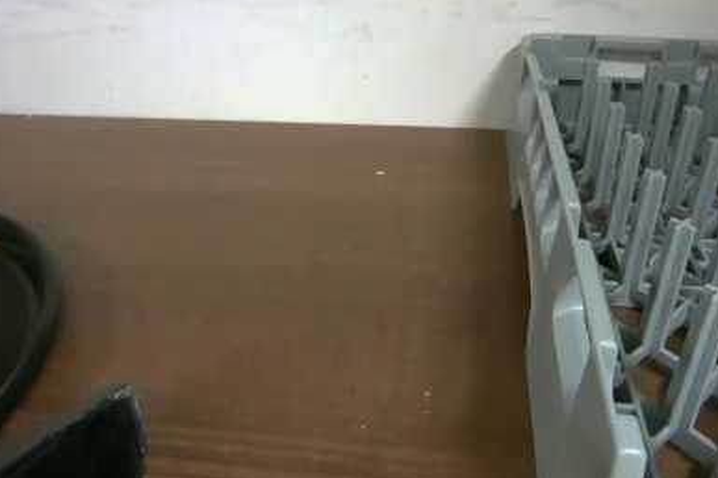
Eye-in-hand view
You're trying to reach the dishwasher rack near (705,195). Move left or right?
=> Easy: right.
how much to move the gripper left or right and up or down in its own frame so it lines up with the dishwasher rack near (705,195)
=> It's 0.180 metres to the right and 0.091 metres down.
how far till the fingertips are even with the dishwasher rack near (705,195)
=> 0.286 metres in the pointing direction.
